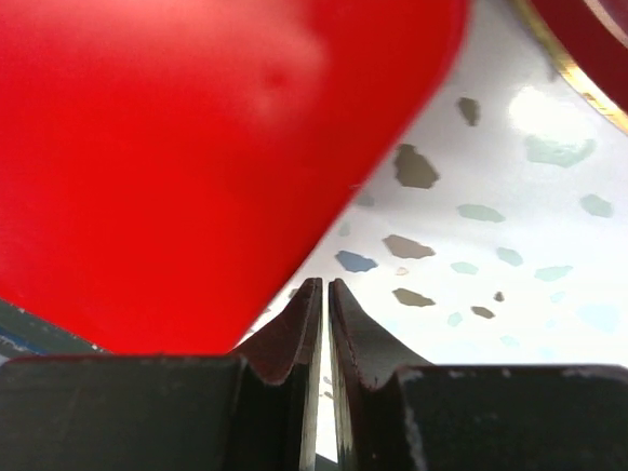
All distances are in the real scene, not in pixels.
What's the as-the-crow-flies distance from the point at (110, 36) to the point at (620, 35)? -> roughly 14 cm
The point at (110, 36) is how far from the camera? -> roughly 13 cm
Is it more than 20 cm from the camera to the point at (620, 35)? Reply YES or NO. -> NO
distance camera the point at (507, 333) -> roughly 19 cm
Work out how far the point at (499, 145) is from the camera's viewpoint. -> roughly 14 cm
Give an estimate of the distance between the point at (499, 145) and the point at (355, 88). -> roughly 5 cm
